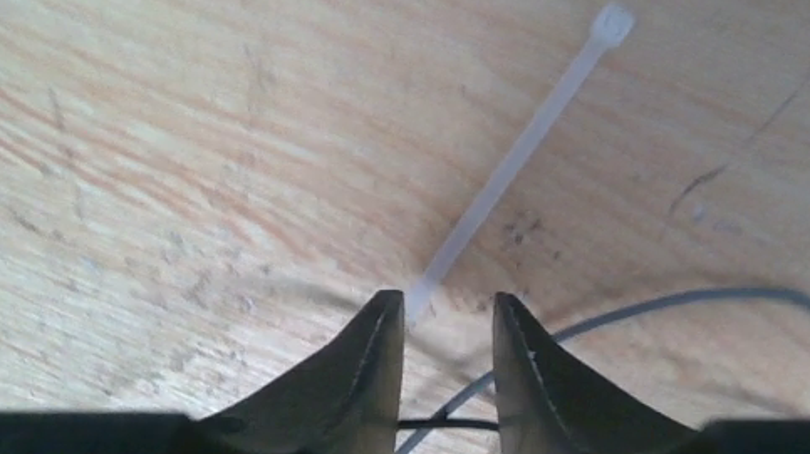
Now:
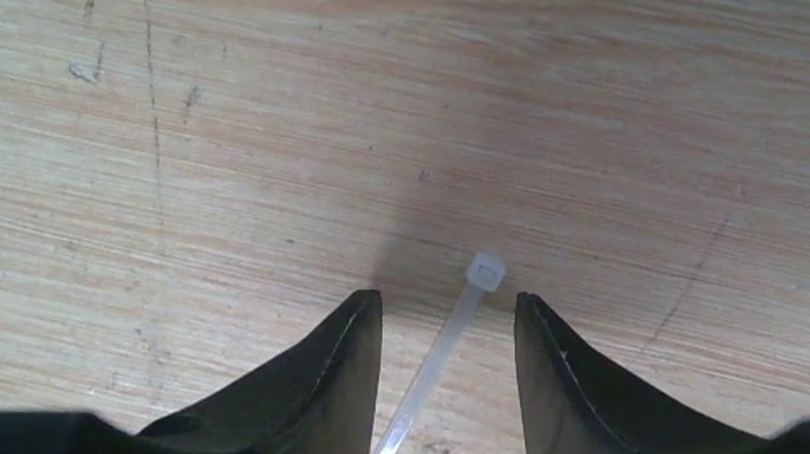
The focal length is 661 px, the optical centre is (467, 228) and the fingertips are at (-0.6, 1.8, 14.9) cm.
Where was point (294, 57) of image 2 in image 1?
out of view
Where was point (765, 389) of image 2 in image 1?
out of view
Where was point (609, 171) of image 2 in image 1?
out of view
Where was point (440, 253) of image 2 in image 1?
[567, 0]
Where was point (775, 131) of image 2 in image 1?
out of view
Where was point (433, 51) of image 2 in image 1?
out of view
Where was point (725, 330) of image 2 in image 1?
out of view
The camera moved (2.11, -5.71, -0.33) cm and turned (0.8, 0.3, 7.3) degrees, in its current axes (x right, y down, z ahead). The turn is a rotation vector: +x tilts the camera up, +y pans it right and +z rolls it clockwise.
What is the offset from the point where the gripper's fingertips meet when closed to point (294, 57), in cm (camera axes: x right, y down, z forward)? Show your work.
Match in image 1: out of view, so can't triangulate
Estimated depth: about 14.3 cm
Right of the camera = (x - centre x) * depth / focal length = (294 - 467) * 14.3 / 661 = -3.7 cm
Down from the camera = (y - centre y) * depth / focal length = (57 - 228) * 14.3 / 661 = -3.7 cm
From the fingertips = (right, down, depth) - fingertips = (-3.7, -3.7, 14.3) - (-0.6, 1.8, 14.9) = (-3.1, -5.5, -0.6) cm
Would the fingertips close on that exact spot? no
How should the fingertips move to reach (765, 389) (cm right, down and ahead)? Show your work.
Match in image 1: out of view, so can't triangulate
Estimated depth: about 16.1 cm
Right of the camera = (x - centre x) * depth / focal length = (765 - 467) * 16.1 / 661 = 7.3 cm
Down from the camera = (y - centre y) * depth / focal length = (389 - 228) * 16.1 / 661 = 3.9 cm
From the fingertips = (right, down, depth) - fingertips = (7.3, 3.9, 16.1) - (-0.6, 1.8, 14.9) = (7.9, 2.1, 1.2) cm
Would the fingertips close on that exact spot? no
